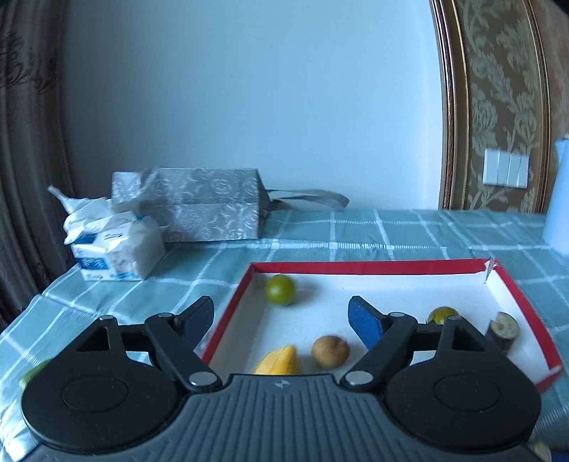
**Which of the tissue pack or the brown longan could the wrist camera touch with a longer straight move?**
the tissue pack

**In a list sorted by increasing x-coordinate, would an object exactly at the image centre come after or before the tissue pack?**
after

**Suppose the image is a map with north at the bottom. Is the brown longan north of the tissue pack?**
yes

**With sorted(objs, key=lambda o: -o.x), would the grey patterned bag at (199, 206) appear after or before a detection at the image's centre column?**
after

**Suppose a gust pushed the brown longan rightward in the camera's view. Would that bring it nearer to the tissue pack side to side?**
no

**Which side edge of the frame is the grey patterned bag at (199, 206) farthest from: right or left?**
right

